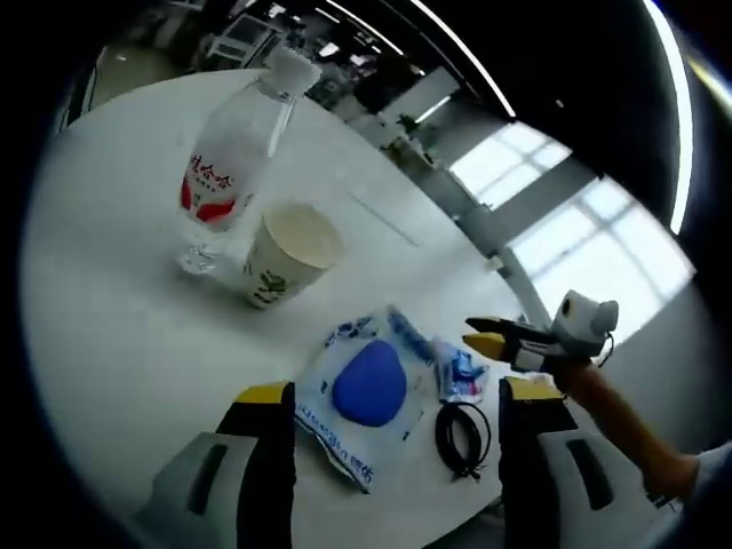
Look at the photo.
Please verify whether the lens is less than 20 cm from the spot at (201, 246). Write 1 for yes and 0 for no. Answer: 1
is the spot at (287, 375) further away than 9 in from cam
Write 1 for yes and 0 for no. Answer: 0
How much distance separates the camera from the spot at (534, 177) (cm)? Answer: about 273.4 cm
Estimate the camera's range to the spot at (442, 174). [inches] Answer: about 89.9 in
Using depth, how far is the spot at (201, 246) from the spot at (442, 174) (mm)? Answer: about 2488 mm
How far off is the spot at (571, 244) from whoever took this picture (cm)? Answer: about 209.8 cm
